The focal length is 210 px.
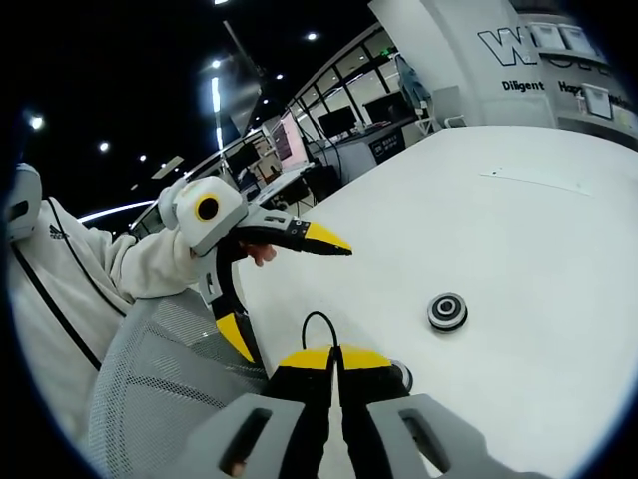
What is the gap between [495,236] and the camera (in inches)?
8.90

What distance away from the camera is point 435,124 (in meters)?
1.880

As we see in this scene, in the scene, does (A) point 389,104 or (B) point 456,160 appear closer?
(B) point 456,160

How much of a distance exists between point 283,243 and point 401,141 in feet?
7.914

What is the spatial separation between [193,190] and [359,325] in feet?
0.788

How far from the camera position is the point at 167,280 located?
297mm

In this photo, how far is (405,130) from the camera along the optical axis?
2.055 meters

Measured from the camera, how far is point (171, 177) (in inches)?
178.27

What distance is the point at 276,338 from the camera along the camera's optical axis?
0.952 ft

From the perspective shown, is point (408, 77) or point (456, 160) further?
point (408, 77)

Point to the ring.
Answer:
(319, 313)

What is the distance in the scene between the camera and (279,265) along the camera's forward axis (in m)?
0.482

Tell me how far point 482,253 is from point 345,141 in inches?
92.25

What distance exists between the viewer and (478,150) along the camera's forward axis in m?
0.476

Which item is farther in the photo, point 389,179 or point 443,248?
point 389,179

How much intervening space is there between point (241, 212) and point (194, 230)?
56 mm

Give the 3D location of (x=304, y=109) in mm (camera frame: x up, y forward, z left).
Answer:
(3252, 4592, 410)

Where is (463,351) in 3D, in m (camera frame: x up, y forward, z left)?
(-0.105, 0.145, -0.136)
